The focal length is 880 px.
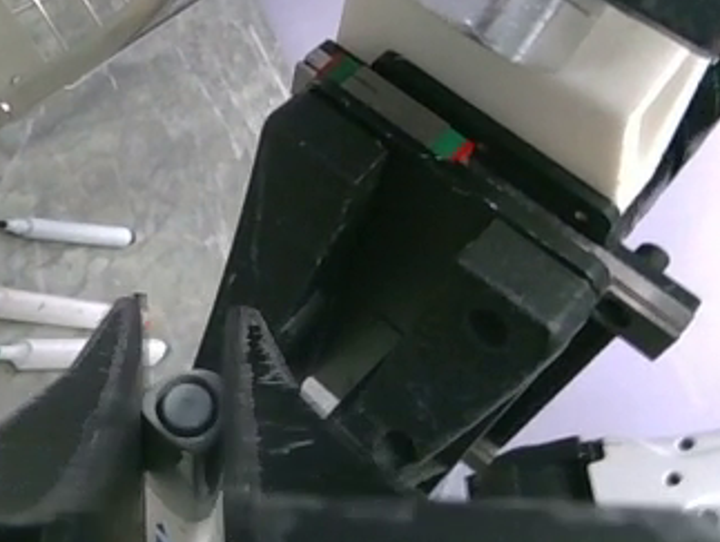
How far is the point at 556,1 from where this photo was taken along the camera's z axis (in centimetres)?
10.3

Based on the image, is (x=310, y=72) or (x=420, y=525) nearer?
(x=420, y=525)

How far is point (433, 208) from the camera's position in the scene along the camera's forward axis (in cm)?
14.9

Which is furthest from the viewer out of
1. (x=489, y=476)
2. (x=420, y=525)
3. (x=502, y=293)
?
(x=489, y=476)

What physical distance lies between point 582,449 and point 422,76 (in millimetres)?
346

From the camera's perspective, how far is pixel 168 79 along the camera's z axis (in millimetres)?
523

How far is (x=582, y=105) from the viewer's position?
14.0 cm

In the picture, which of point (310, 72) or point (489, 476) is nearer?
point (310, 72)

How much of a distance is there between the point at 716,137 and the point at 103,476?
2.176ft

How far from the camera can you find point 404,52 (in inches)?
6.12

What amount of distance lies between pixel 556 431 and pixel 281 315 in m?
0.65

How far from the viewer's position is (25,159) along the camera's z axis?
0.38 metres

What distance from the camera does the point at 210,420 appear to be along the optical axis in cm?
11.4

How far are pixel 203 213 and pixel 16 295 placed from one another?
18.0cm

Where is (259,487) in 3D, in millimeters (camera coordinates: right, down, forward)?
(-9, 19, 76)

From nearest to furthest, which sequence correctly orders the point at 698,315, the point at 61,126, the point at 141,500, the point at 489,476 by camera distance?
the point at 141,500 → the point at 61,126 → the point at 489,476 → the point at 698,315

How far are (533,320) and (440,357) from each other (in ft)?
0.06

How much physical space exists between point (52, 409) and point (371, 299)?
0.258ft

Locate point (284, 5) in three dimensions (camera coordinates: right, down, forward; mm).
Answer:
(-65, -228, 739)

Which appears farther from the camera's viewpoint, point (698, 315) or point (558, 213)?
point (698, 315)

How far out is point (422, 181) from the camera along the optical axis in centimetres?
14.8

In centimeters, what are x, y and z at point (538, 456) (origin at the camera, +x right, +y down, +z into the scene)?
(8.9, 9.4, 47.0)

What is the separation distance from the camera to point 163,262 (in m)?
0.45
